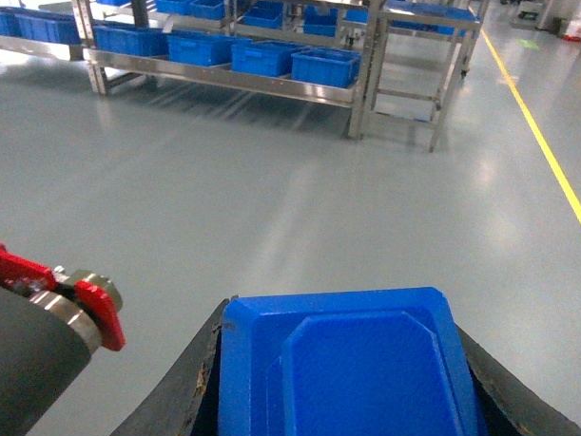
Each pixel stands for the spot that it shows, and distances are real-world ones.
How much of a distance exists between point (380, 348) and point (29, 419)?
1.311 ft

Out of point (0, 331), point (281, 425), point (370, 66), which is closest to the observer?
point (281, 425)

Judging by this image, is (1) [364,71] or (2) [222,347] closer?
(2) [222,347]

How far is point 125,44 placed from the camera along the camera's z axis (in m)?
2.60

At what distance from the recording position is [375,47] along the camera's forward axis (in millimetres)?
2379

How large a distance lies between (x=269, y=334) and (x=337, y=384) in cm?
1.4

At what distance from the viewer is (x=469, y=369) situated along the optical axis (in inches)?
3.01

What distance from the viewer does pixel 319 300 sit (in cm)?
7.1

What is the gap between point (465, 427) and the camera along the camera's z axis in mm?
66

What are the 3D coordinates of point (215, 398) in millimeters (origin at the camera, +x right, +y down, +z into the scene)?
(-13, 30, 63)

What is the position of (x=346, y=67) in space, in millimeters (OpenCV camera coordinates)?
(330, -885, 2282)

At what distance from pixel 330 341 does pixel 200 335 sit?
0.03 metres

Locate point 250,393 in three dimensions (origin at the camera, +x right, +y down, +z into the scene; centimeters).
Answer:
(-0.7, 3.3, 7.1)

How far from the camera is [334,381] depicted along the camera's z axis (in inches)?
2.52

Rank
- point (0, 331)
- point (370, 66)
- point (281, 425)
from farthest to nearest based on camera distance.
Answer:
point (370, 66) > point (0, 331) > point (281, 425)

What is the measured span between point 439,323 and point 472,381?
0.01m

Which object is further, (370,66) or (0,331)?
(370,66)

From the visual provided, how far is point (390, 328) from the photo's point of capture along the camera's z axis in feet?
0.23

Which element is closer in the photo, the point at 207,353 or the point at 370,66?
the point at 207,353

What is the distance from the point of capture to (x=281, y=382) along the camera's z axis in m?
0.06

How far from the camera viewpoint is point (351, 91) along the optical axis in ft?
7.67

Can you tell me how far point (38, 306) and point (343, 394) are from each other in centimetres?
40.1
